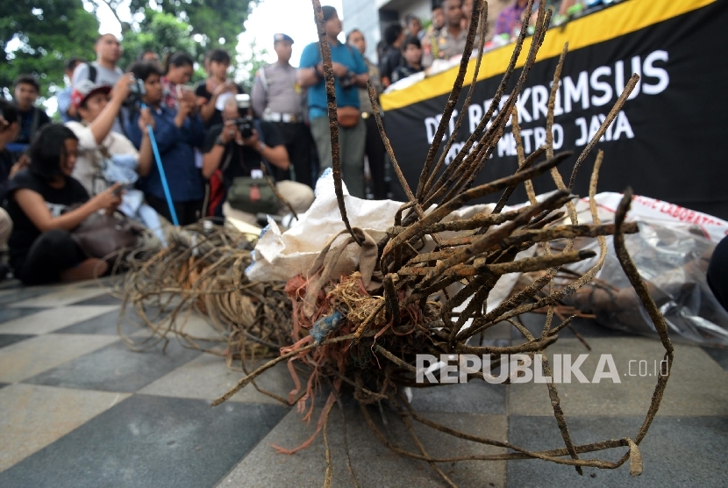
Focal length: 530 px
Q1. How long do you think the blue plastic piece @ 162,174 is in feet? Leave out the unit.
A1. 2.2

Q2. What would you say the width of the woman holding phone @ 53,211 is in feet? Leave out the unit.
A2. 1.8

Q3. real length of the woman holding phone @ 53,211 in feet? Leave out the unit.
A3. 2.7

